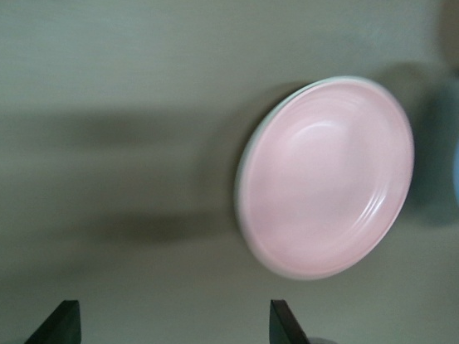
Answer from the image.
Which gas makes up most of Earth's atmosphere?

Nitrogen makes up most of Earth's atmosphere.

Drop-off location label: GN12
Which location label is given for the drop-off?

The drop-off location label is GN12.

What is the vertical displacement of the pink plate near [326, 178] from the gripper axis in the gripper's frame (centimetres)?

5.5 centimeters up relative to the gripper axis.

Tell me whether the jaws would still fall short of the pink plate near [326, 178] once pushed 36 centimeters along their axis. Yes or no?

no

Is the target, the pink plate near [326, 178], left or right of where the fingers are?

Confirmed: right.

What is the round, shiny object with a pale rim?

It is a pink plate or shallow dish.

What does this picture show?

A shallow pink dish sits on a plain greyish surface, with dark gripper tips at the bottom edge of the view.

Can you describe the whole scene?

A smooth, greyish surface fills the view, with a glossy pink plate right of centre and soft shadows to its left. Two dark gripper tips poke in along the bottom edge. At the right edge, a bit of something pale blue is just visible.

